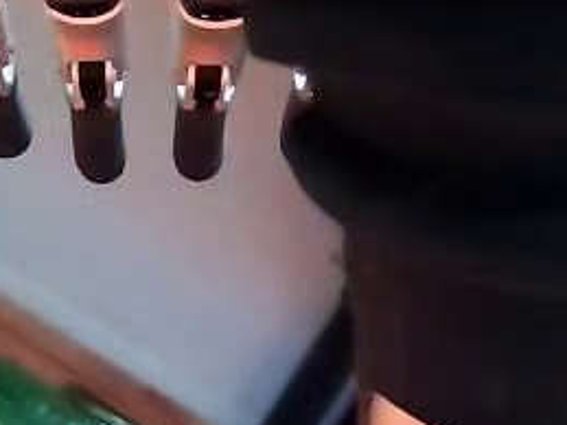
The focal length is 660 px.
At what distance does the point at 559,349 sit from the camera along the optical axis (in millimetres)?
74

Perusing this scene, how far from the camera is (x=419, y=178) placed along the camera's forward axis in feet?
0.229

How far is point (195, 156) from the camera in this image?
0.626 feet

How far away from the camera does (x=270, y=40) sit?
0.071m

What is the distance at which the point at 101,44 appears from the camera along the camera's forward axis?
162mm

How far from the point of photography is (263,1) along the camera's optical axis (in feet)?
0.232

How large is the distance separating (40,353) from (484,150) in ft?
1.826

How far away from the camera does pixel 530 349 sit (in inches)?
2.96

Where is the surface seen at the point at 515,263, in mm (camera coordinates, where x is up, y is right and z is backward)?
(-5, 21, -67)

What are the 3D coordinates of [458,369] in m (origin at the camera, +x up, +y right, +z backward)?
(-0.018, 0.020, -0.079)

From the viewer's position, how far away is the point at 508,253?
6.7cm

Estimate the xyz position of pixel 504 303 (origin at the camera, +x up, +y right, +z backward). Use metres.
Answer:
(-0.010, 0.022, -0.073)

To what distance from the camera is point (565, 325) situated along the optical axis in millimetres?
73

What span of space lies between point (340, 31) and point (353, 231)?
2.2cm
